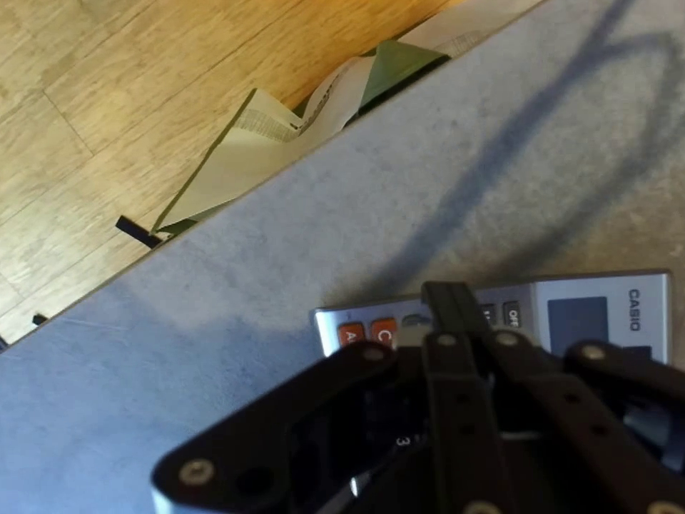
| measured depth of the spot at pixel (302,329) | 0.238 m |
| the spot at pixel (23,370) observed depth | 0.248 m |
| extra depth of the spot at pixel (91,193) over the spot at pixel (681,275) | 0.790 m |
